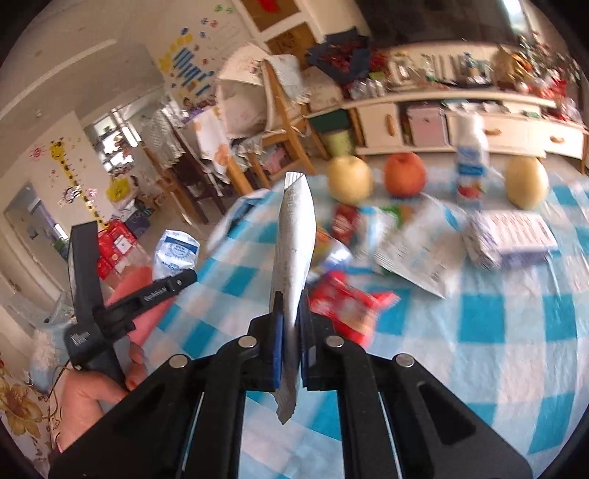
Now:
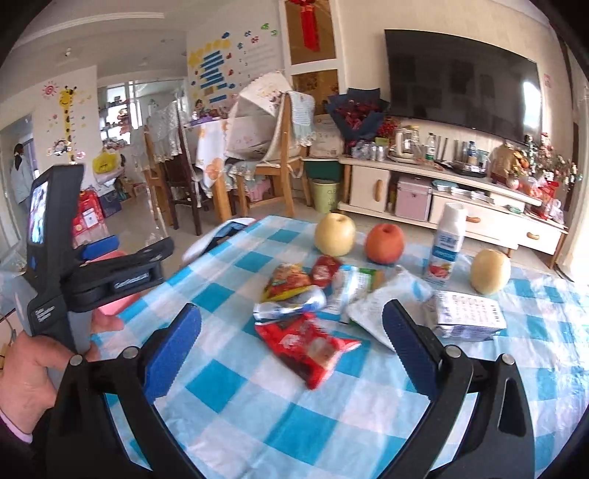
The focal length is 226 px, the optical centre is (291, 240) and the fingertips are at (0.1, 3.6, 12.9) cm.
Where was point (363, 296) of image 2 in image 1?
[391, 239]
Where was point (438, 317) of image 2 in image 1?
[481, 245]
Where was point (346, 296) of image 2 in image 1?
[373, 243]
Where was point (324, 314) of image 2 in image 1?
[354, 268]
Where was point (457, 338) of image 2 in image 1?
[508, 266]
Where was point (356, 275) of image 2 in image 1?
[379, 216]
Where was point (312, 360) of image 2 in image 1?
[345, 325]
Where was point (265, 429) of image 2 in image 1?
[309, 412]
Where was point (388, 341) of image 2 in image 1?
[430, 284]
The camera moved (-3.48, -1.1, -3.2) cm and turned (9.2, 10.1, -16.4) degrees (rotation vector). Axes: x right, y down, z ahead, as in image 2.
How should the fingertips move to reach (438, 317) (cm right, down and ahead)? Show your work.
Same point in image 1: (481, 245)
Lens distortion: too large to triangulate
Depth ≈ 21.8 cm
Right of the camera ≈ 17.8 cm
Down from the camera ≈ 9.2 cm
Offset = (right, down, depth) - fingertips = (17.8, 9.2, 21.8) - (0.1, 3.6, 12.9) = (17.7, 5.6, 8.9) cm
Is that point where the fingertips would close? no
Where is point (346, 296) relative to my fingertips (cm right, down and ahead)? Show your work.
Same point in image 1: (373, 243)
Lens distortion: small
Without the rotation = (373, 243) rotated by (-9.2, -10.1, 16.4) degrees = (323, 295)
Shift in x = 323 - 346 = -23 px
Pixels from centre = 323 - 291 = 32 px
Depth = (focal length · move right - pixels from centre · move ahead) / shift = (226 · (-3.48) - 32 · (-3.2)) / (-23) = (-786.48 - (-102.4)) / (-23) = -684.08 / (-23) = 29.7 cm
Right of the camera ≈ 7.6 cm
Down from the camera ≈ 7.6 cm
Offset = (right, down, depth) - fingertips = (7.6, 7.6, 29.7) - (0.1, 3.6, 12.9) = (7.5, 4.0, 16.8) cm
Is that point where the fingertips would close? no
